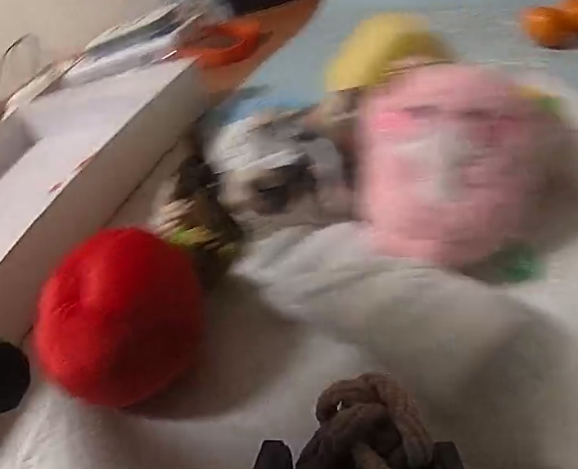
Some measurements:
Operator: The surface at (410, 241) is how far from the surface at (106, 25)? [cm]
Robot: Estimated: 102.8 centimetres.
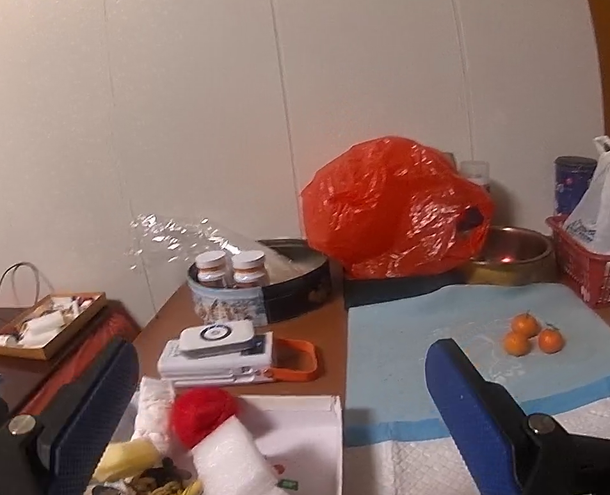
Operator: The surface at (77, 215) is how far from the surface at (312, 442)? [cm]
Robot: Estimated: 82.5 centimetres.
